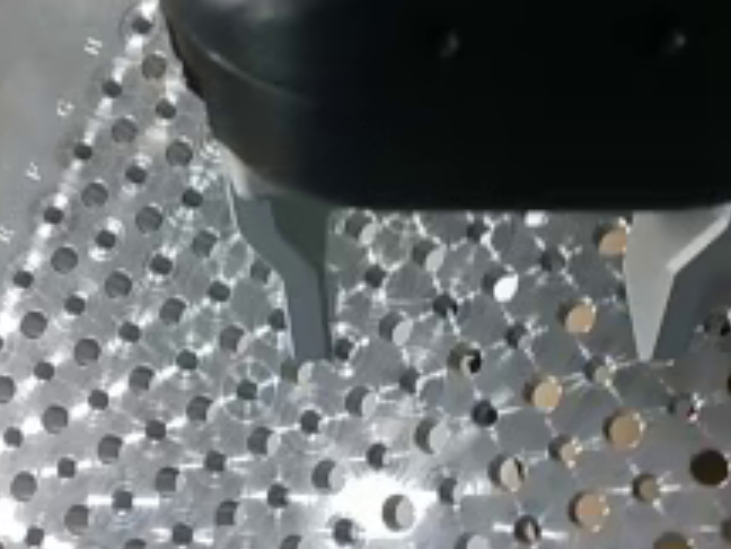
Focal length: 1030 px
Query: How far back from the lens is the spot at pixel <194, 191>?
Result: Approx. 28.3cm
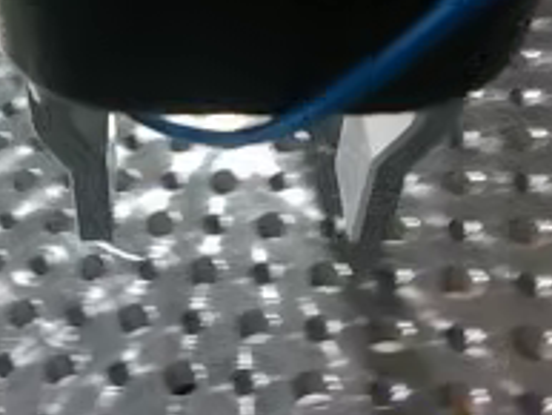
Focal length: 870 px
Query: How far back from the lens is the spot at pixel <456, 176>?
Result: Approx. 21.4cm
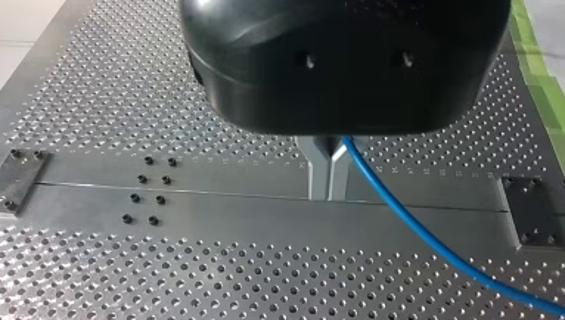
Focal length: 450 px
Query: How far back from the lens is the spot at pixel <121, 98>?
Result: Approx. 66.4cm
